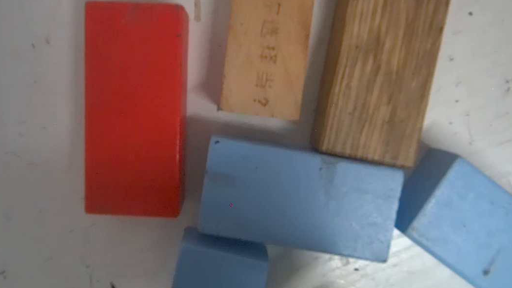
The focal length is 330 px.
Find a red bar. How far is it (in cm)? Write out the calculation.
Position in the image: (132, 106)
Edge pixels: (130, 215), (137, 2)
Span in the image = √((137 − 130)² + (215 − 2)²) = 213 px
Physical span ≈ 6.1 cm
Depth = focal length × physical span ÷ span in the image = 330 × 6.1 ÷ 213 = 9.5 cm
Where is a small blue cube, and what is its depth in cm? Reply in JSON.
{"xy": [213, 287], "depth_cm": 10.4}
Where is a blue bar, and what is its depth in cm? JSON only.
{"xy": [301, 196], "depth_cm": 10.2}
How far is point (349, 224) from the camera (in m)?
0.103
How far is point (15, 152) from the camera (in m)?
0.116
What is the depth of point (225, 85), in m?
0.099
